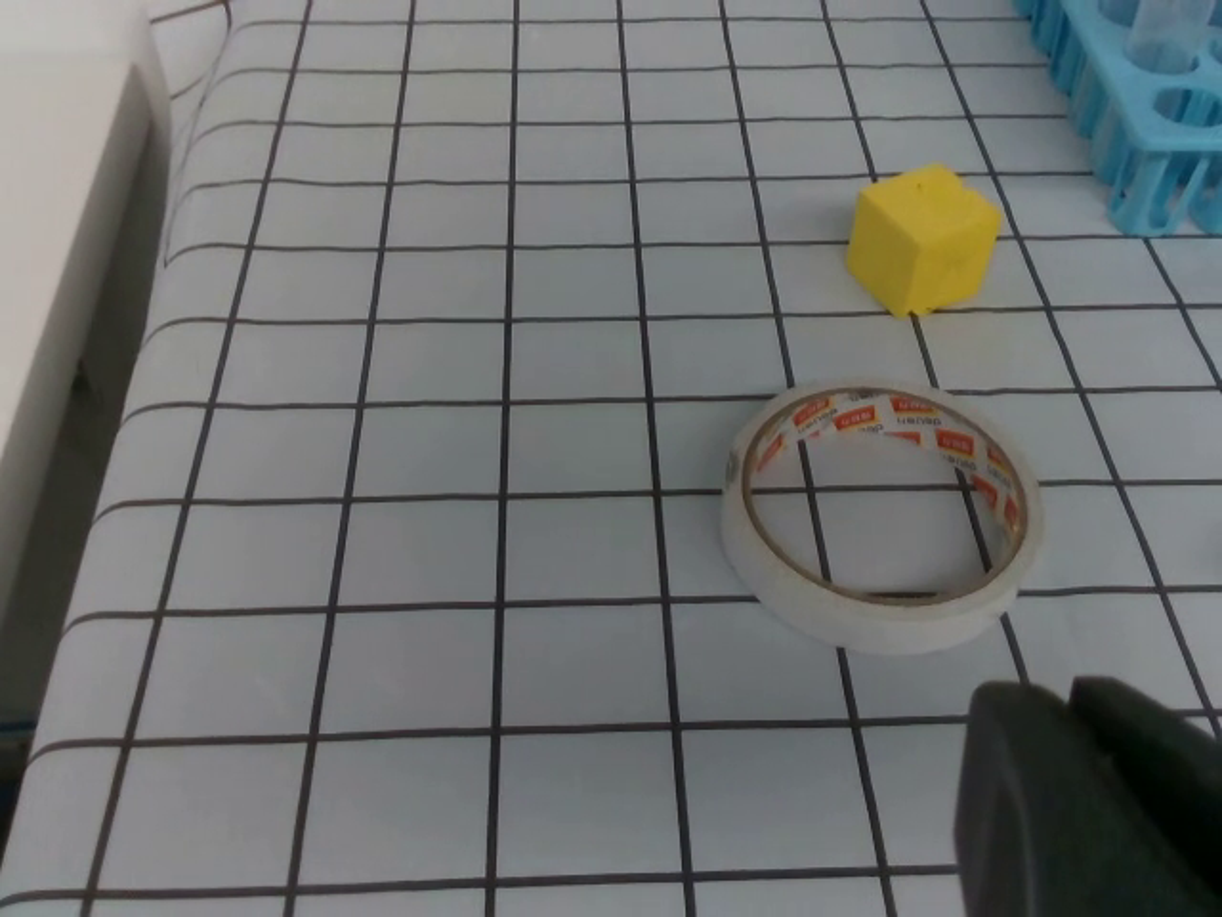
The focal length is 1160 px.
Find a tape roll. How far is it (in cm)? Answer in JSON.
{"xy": [927, 419], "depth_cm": 39.6}
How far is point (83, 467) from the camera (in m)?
0.544
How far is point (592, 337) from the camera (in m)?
0.440
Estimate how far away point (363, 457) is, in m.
0.398
